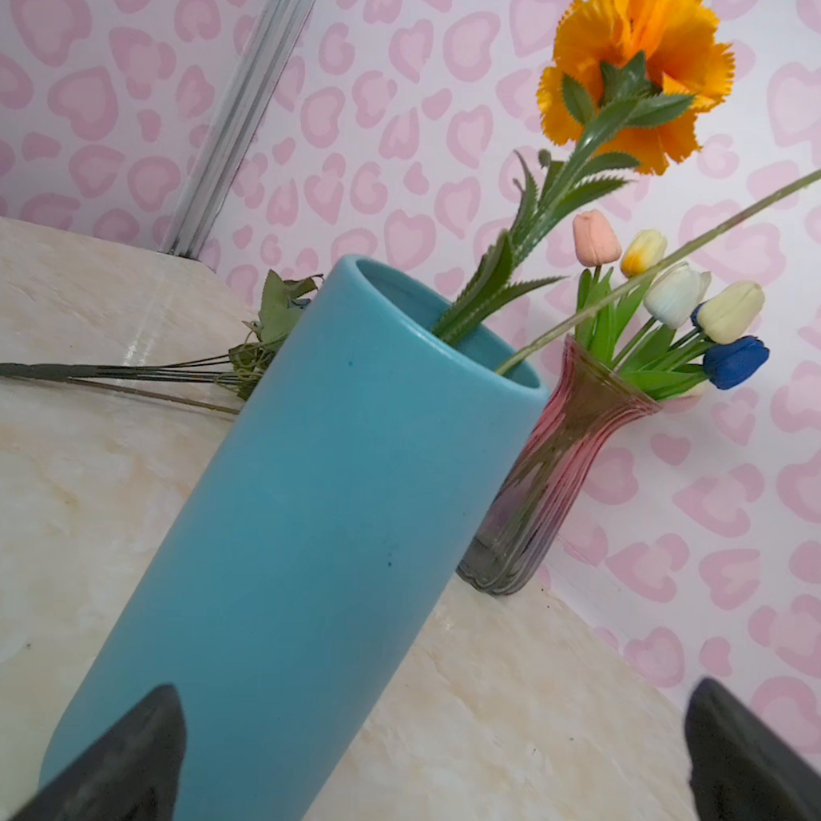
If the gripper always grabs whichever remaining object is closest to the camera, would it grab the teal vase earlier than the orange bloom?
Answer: yes
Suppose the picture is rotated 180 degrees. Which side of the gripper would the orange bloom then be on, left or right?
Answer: left
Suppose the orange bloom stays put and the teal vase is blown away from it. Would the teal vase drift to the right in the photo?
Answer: no
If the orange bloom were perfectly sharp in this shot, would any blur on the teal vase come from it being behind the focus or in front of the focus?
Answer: in front of the focus
